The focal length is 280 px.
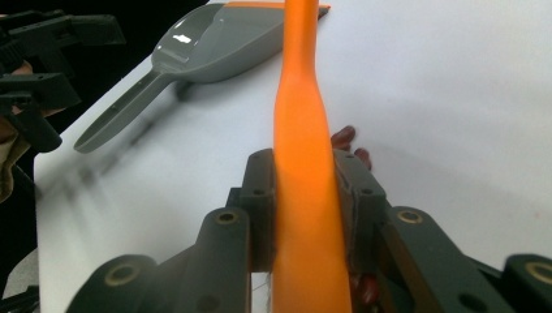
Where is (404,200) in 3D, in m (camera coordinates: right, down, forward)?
(0.063, 0.022, 0.138)

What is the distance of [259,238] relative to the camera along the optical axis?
0.077 m

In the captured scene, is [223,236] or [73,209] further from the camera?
[73,209]

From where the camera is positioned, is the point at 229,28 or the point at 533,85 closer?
the point at 533,85

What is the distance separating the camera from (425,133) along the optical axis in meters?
0.152

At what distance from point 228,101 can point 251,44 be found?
0.172 ft

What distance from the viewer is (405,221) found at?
0.221 ft

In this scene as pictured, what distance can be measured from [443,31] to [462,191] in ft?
0.386

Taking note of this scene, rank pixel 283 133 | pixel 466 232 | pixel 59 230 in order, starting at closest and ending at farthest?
pixel 283 133, pixel 466 232, pixel 59 230

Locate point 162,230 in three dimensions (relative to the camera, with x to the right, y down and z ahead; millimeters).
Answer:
(-81, 53, 202)

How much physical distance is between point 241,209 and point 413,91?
0.145 meters

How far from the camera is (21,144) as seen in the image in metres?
0.266

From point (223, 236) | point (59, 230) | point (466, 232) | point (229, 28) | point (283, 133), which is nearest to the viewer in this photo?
point (223, 236)

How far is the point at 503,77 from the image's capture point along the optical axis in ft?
0.492

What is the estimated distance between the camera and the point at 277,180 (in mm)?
90

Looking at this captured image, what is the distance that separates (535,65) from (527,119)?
0.036 m

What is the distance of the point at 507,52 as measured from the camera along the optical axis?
0.157 metres

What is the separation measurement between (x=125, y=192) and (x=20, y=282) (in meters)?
1.331

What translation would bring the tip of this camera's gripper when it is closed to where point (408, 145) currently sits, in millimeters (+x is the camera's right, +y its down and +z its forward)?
(63, -12, 41)

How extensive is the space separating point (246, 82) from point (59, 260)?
0.729 feet

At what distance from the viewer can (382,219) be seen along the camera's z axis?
0.239 ft

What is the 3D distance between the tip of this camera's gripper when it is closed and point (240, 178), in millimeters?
90

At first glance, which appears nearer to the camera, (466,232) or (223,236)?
(223,236)

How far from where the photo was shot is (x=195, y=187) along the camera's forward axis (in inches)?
8.32

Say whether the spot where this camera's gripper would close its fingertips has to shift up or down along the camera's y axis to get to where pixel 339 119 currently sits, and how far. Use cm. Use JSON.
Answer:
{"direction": "up", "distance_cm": 3.0}

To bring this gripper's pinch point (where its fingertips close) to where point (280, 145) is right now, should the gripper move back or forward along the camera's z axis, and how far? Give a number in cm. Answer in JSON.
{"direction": "back", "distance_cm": 1.8}

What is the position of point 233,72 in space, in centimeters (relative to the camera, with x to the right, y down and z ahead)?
(-3.9, -7.8, 26.5)
